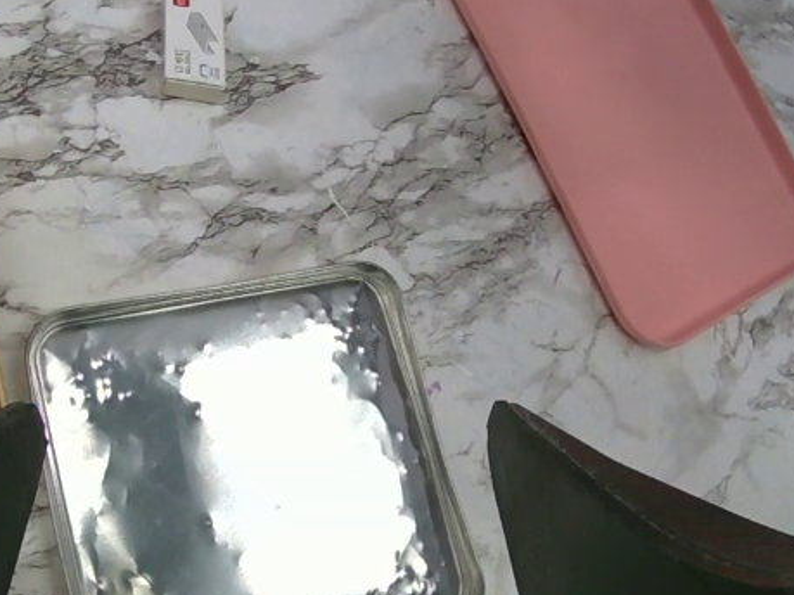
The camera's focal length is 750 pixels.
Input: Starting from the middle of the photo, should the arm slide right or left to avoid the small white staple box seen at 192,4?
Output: right
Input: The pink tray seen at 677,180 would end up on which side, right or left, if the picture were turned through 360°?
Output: right
